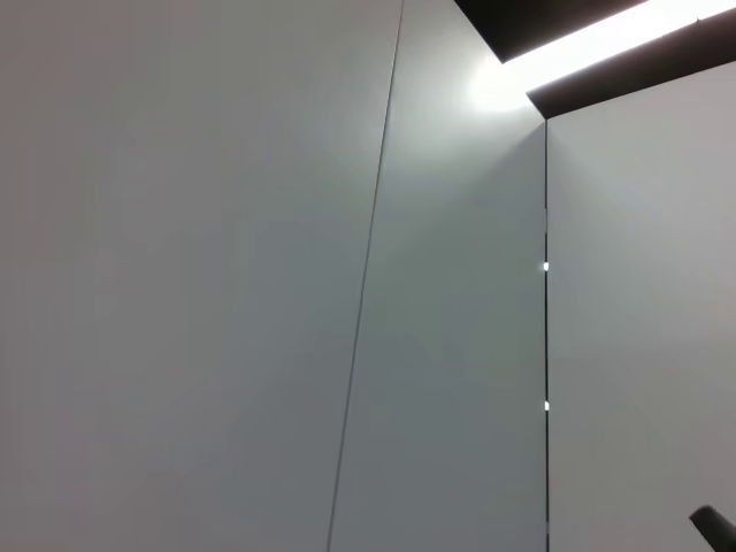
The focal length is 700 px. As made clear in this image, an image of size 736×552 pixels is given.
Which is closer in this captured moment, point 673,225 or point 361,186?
point 361,186

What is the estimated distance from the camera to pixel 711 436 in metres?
0.824

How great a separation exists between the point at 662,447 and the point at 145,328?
0.662 metres

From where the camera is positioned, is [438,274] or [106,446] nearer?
[106,446]

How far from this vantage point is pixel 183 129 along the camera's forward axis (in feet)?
1.791

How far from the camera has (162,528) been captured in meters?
0.463

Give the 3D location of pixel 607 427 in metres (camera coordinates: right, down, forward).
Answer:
(0.323, 0.194, 0.923)

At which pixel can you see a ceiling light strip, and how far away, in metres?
(575, 47), 2.859 metres

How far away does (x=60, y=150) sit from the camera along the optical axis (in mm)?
458

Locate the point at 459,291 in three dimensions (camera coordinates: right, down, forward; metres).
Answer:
(0.121, 0.015, 0.857)

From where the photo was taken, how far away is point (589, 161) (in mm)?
1132

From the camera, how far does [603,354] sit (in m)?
0.971

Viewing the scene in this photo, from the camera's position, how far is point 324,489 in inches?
23.38

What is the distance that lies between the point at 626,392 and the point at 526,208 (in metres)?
0.317

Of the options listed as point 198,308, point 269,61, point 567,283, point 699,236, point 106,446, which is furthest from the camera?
point 567,283

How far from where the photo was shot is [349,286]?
0.678 meters

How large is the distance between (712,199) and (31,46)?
0.840 meters

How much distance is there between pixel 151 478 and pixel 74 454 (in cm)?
5.7
